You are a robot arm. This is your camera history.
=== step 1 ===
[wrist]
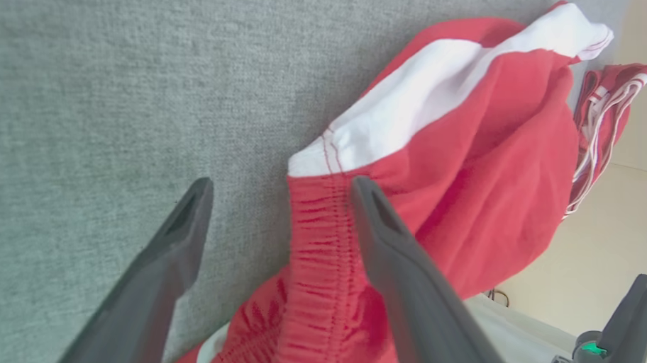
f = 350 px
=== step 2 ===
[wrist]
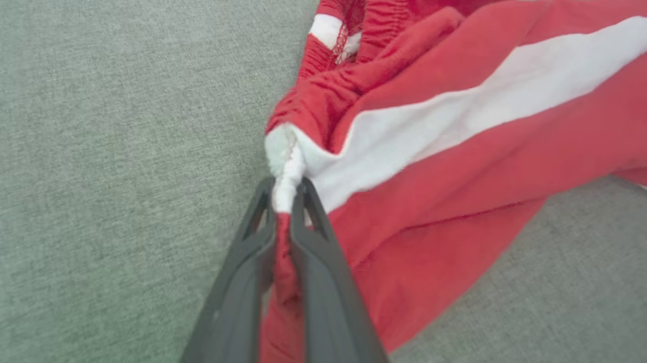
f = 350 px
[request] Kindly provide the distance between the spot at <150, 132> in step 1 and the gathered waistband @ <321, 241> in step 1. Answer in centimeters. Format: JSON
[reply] {"value_cm": 6.4}
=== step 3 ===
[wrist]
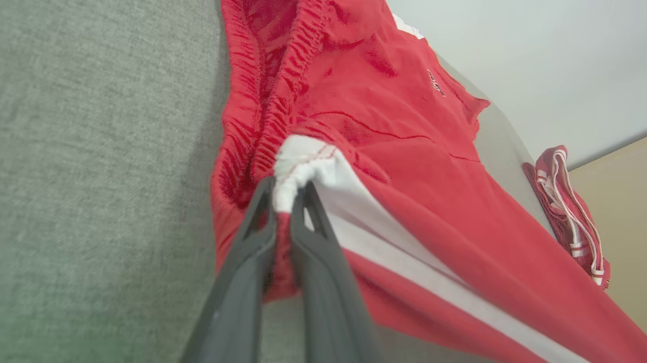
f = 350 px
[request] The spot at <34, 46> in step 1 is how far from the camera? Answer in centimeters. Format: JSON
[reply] {"value_cm": 7.0}
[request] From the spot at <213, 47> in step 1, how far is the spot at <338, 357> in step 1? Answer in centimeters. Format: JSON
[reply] {"value_cm": 10.8}
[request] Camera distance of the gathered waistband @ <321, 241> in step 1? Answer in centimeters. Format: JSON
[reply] {"value_cm": 11.6}
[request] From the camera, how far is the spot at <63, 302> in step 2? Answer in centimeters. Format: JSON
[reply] {"value_cm": 9.8}
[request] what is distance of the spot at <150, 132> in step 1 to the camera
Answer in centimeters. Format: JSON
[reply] {"value_cm": 9.4}
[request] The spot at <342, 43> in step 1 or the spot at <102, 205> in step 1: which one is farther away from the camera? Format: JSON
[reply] {"value": "spot at <342, 43> in step 1"}
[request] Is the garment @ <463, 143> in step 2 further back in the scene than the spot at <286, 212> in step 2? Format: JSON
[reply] {"value": true}
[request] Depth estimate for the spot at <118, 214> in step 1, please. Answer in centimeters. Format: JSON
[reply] {"value_cm": 9.4}
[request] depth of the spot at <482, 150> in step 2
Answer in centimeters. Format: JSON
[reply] {"value_cm": 13.5}
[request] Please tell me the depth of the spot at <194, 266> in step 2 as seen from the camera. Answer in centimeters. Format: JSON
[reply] {"value_cm": 11.4}
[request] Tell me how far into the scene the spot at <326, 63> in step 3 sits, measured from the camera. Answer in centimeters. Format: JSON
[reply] {"value_cm": 18.6}
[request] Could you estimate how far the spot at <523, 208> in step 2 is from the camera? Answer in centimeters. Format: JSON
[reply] {"value_cm": 15.6}
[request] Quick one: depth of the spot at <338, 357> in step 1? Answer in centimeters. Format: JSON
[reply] {"value_cm": 11.7}
